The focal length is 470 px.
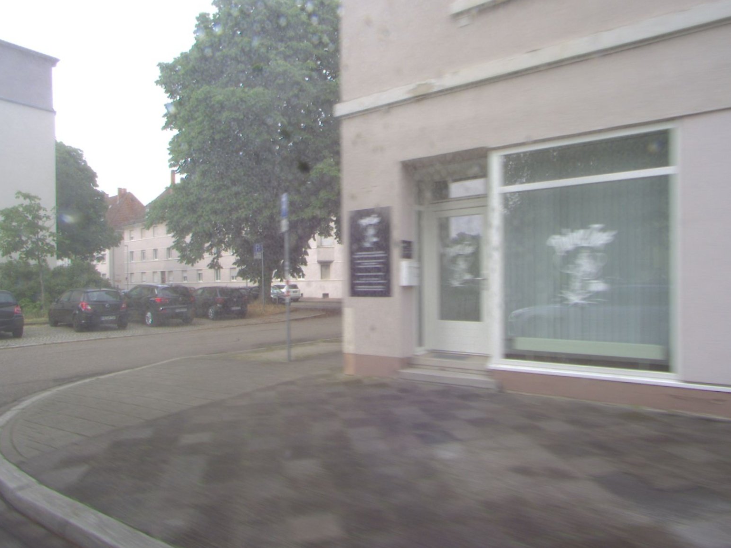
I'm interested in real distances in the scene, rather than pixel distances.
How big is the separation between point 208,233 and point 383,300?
20164 millimetres

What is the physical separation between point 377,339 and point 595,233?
10.3 ft

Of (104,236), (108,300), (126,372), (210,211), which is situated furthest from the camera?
(104,236)

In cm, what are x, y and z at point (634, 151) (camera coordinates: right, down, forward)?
(307, -134, 541)

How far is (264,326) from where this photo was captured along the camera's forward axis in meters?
16.6

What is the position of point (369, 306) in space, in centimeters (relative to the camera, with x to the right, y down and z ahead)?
(5, 47, 689)

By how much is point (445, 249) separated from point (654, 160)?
2.86 meters

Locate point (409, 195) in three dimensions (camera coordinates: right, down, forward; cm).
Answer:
(63, -110, 684)

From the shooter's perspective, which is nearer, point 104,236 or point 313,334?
point 313,334

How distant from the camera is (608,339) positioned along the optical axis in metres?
5.40

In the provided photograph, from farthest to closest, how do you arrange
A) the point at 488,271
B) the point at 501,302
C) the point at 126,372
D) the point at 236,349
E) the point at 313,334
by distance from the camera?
1. the point at 313,334
2. the point at 236,349
3. the point at 126,372
4. the point at 488,271
5. the point at 501,302

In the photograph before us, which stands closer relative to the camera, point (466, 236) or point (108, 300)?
point (466, 236)

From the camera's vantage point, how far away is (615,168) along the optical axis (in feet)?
18.0

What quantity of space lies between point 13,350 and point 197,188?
13.0m

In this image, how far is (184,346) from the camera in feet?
36.4

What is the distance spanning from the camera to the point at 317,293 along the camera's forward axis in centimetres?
4489

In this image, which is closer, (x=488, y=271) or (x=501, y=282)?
(x=501, y=282)

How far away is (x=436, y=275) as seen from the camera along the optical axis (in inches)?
286

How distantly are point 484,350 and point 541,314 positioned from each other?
43.5 inches

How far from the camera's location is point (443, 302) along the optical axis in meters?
7.63

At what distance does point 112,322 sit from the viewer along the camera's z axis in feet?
60.2

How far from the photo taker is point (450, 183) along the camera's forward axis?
896cm

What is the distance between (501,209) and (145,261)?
68236 mm
